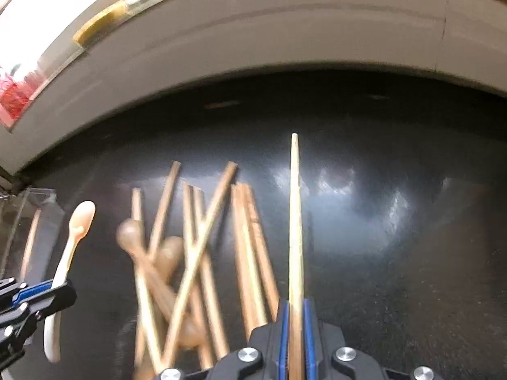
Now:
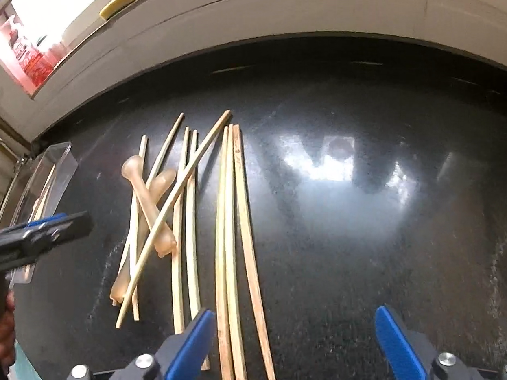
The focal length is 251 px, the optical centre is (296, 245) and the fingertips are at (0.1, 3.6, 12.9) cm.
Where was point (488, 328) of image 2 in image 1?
[505, 378]
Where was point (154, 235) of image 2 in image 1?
[176, 329]
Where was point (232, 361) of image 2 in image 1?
out of view
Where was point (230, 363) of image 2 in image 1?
out of view
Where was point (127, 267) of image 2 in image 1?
[149, 359]
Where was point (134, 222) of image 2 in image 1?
[145, 302]
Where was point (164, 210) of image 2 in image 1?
[182, 298]
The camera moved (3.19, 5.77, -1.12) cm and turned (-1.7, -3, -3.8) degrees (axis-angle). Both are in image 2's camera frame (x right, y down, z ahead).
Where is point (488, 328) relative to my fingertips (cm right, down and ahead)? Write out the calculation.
Match in image 1: (505, 378)
Lens distortion: too large to triangulate
Estimated depth: about 13.4 cm
Right of the camera: about 13.8 cm
Down from the camera: about 6.0 cm
Offset = (right, down, depth) - fingertips = (13.8, 6.0, 13.4) - (0.1, 3.6, 12.9) = (13.7, 2.4, 0.5) cm
If I closed now, would that point be between the fingertips? no
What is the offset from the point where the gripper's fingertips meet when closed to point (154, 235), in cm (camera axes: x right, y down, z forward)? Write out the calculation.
Match in image 1: (176, 329)
Lens distortion: too large to triangulate
Estimated depth: about 17.8 cm
Right of the camera: about -11.5 cm
Down from the camera: about -0.8 cm
Offset = (right, down, depth) - fingertips = (-11.5, -0.8, 17.8) - (0.1, 3.6, 12.9) = (-11.6, -4.4, 4.9) cm
If I closed now, would that point be between the fingertips? no
